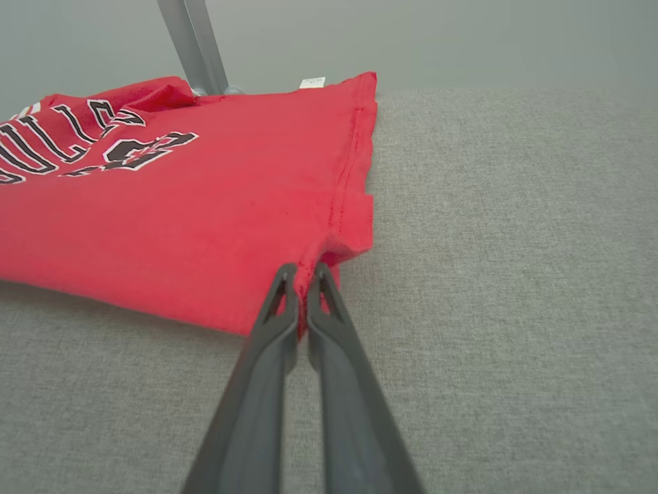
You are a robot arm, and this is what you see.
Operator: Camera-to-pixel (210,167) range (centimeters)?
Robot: Around 22.7 cm.
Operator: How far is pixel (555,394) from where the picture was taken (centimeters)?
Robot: It's 16.0 cm away.
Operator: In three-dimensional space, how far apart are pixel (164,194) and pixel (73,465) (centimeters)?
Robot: roughly 14.7 cm
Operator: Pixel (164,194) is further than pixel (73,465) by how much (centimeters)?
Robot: My estimate is 5.8 cm.
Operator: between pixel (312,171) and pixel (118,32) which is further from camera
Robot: I'd go with pixel (118,32).
